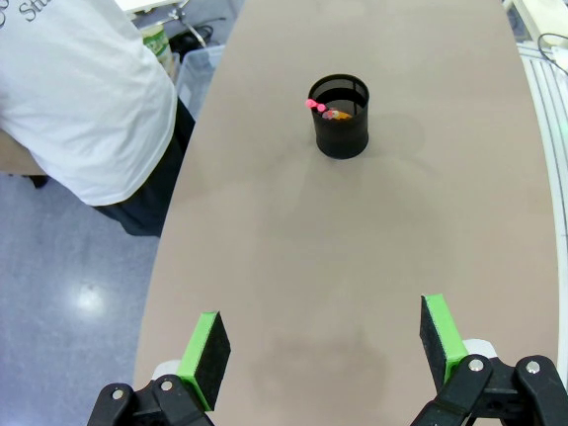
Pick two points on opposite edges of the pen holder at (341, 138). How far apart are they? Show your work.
Physical span: about 12.4 cm
Opposite edges: (338, 74), (338, 158)
Apparent span = 158 - 74 = 84 px
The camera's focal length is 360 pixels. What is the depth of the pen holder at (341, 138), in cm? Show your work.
Distance = focal length * physical span / apparent span = 360 * 12.4 / 84 = 53.1 cm
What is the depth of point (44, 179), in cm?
178.6
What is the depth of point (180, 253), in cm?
50.9
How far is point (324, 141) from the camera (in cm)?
51.2
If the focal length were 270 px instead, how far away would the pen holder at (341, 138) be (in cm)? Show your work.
Distance = focal length * physical span / apparent span = 270 * 12.4 / 84 = 39.9 cm
